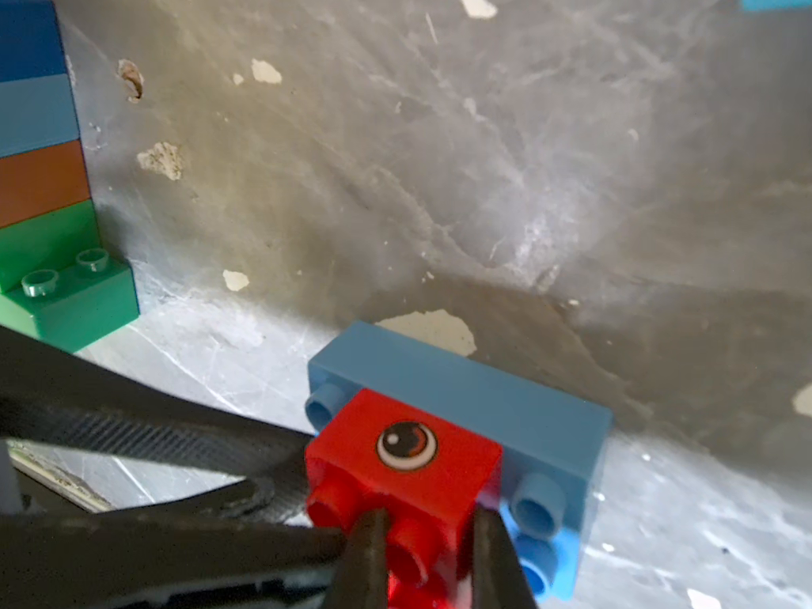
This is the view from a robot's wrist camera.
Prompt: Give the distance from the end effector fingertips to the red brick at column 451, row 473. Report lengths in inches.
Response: roughly 0.6 inches

